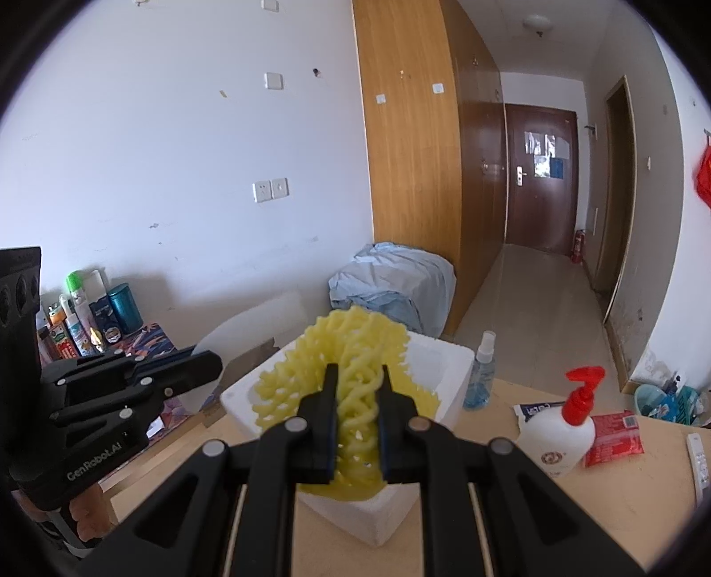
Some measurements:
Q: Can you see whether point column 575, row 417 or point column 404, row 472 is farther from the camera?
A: point column 575, row 417
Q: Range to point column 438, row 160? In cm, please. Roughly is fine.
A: 128 cm
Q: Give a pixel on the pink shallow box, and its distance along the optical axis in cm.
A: I don't see any pink shallow box in this image.
